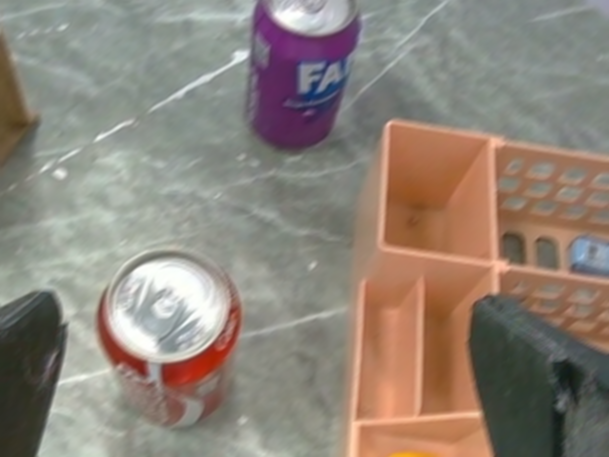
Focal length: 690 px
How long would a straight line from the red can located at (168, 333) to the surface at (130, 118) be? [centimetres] 23 centimetres
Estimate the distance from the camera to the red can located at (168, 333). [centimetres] 30 centimetres
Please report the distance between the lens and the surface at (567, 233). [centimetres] 48 centimetres
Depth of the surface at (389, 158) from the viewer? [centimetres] 43 centimetres
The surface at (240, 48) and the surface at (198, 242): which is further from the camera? The surface at (240, 48)
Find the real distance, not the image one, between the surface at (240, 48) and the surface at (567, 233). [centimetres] 27 centimetres
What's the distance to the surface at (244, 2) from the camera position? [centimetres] 54 centimetres
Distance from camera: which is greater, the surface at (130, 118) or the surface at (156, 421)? The surface at (130, 118)
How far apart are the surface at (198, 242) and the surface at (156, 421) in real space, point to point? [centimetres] 12 centimetres
